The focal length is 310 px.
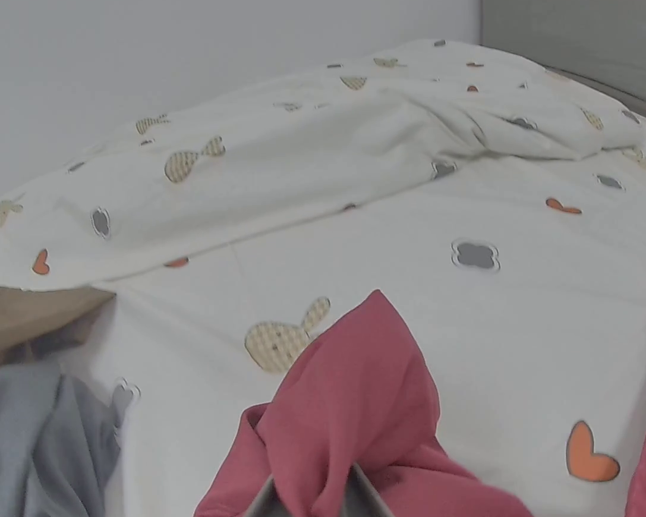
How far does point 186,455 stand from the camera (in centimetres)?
16.5

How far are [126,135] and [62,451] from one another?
663mm

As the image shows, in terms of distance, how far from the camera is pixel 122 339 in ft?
0.835

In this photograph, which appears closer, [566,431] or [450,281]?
[566,431]

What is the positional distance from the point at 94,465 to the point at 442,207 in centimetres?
38.9

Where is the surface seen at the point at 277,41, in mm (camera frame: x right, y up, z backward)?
(-108, 541, -683)

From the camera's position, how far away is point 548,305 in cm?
21.5

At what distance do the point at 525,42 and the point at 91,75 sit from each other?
4.114ft

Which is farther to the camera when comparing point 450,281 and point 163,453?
point 450,281

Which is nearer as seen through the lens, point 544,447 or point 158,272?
point 544,447

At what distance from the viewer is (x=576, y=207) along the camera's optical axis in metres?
0.298

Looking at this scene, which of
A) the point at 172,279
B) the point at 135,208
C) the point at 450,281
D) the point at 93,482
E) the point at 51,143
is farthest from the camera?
the point at 51,143

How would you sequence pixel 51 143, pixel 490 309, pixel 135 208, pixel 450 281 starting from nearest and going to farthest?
pixel 490 309
pixel 450 281
pixel 135 208
pixel 51 143

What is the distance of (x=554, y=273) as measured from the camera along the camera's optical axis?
0.779 ft

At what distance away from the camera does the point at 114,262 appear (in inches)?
13.61

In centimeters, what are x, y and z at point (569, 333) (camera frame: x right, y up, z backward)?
(18.8, -5.1, -19.3)

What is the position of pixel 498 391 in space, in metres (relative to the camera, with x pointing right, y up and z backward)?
(0.116, -0.084, -0.174)

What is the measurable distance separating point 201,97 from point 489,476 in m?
0.842

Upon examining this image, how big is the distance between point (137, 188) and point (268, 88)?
0.412 m

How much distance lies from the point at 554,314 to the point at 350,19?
870 millimetres

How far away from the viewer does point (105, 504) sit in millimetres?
138

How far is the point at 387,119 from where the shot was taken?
0.357m

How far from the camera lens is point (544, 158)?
0.384 m
